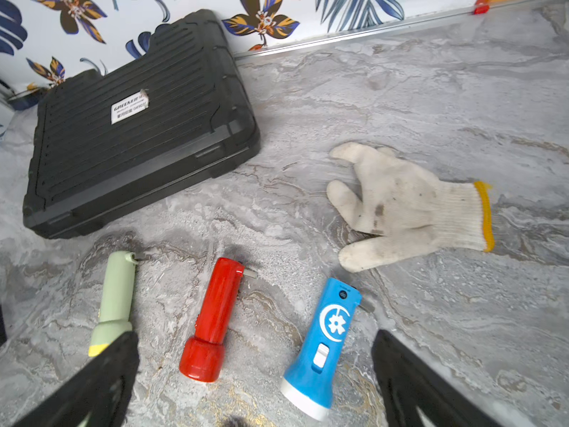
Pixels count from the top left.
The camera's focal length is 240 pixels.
What depth would a depth sensor at the camera report for the white glove near column 403, row 207? No need to be exact. Write numbers in words. -> Twenty-nine centimetres.
how far the white glove near column 403, row 207 from the blue flashlight near column 324, row 340
No need to be exact. Write numbers in words. -> Sixteen centimetres.
Say the depth of the blue flashlight near column 324, row 340. No need to be exact. Write numbers in words. -> Twenty-four centimetres.
